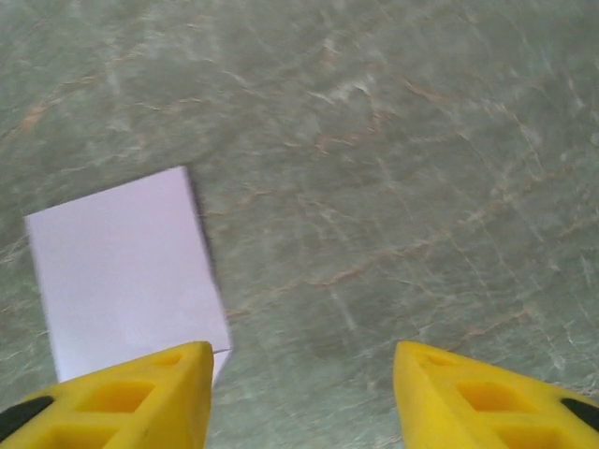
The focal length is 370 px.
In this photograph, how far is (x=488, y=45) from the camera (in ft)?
0.613

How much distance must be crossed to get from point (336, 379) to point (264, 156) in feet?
0.395

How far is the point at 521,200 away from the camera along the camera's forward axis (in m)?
0.173

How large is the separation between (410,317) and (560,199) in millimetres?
89

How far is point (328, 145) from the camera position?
0.195 meters

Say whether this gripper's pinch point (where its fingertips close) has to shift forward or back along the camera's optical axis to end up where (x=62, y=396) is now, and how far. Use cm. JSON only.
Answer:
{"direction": "back", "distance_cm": 2.7}

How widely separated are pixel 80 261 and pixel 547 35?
0.923 ft

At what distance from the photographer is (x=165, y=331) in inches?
7.74

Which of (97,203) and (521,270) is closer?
(521,270)

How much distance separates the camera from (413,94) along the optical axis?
190 mm

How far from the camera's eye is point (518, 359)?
0.535 feet

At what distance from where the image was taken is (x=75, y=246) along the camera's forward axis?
21.5 centimetres

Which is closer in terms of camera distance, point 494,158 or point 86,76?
point 494,158

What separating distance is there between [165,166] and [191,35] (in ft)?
0.274

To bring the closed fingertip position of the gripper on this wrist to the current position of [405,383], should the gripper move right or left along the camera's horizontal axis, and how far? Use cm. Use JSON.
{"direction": "right", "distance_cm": 2.3}

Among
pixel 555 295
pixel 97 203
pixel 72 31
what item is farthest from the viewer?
pixel 72 31

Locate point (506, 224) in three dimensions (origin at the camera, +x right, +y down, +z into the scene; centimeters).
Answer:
(9.6, 0.1, 17.2)

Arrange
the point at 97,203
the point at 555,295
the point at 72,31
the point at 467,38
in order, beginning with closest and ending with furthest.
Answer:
1. the point at 555,295
2. the point at 467,38
3. the point at 97,203
4. the point at 72,31

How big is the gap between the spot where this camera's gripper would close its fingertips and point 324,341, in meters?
0.091

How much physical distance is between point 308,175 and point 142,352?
13.1 centimetres

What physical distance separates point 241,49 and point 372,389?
19.8cm

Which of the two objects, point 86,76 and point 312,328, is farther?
point 86,76

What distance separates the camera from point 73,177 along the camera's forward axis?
0.223 metres

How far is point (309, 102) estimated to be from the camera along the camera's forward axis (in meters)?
0.201

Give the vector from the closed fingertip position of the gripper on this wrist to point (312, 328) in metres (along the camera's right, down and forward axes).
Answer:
(0.004, 0.018, 0.089)

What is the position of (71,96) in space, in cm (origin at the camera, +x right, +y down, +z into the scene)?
(-14.9, -8.0, 23.3)

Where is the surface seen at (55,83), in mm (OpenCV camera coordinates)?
(-162, -90, 237)
